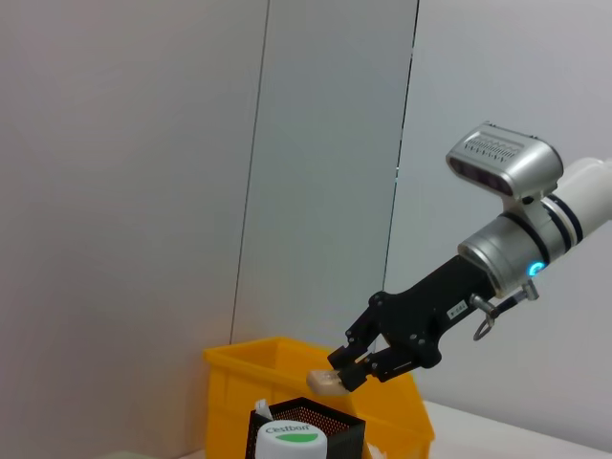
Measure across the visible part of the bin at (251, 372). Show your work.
Actual span ~ 22.8 cm
Edges: (207, 398), (420, 398)
Span in the image = 420 - 207 = 213 px
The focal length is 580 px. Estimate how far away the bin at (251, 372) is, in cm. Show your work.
Depth = focal length * actual span / span in the image = 580 * 22.8 / 213 = 62.1 cm
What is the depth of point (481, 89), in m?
0.949
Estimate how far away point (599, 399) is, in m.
0.855
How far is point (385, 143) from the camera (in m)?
0.965
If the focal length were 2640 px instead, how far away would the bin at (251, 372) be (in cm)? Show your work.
Depth = focal length * actual span / span in the image = 2640 * 22.8 / 213 = 282.6 cm
